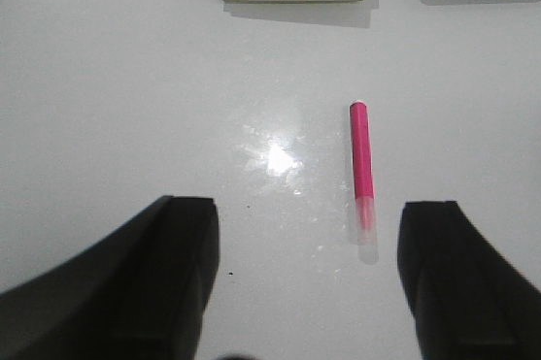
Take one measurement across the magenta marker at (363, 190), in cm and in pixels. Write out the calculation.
True span ~ 12.5 cm
Edge pixels: (357, 101), (368, 243)
Apparent span = sqrt((368 - 357)**2 + (243 - 101)**2) = 142 px
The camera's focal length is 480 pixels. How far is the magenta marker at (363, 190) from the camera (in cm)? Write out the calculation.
Distance from the camera = focal length * true span / apparent span = 480 * 12.5 / 142 = 42.3 cm
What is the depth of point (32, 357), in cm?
6.1
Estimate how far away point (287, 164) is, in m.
0.411
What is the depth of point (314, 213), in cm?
38.5
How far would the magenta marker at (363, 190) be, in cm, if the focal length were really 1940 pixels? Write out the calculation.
Distance from the camera = focal length * true span / apparent span = 1940 * 12.5 / 142 = 170.8 cm
